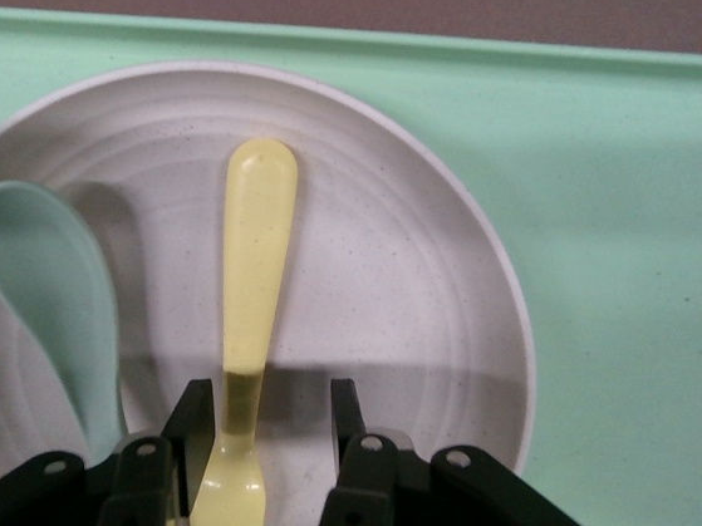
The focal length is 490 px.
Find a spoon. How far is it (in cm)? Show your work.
Location: (39, 255)
Edges: (31, 331), (112, 285)
Size in the image = √((112 - 31)² + (331 - 285)²) = 93 px
True size ≈ 2.9 cm
Depth = focal length × true size / size in the image = 490 × 2.9 / 93 = 15.3 cm
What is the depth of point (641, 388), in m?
0.169
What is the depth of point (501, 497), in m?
0.095
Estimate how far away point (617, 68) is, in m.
0.151
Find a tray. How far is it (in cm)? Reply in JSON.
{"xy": [574, 143], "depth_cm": 15.8}
